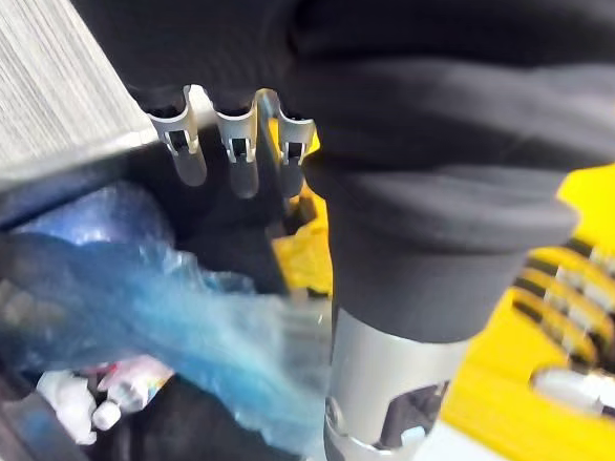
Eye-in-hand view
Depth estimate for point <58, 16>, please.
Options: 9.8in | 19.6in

19.6in

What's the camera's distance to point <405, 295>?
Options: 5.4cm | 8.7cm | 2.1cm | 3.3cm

8.7cm

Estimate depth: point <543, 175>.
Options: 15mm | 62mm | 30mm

62mm

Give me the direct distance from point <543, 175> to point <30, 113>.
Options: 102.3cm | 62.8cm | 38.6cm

62.8cm

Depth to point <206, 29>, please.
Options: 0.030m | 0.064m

0.064m

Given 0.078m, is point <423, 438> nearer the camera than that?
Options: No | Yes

No

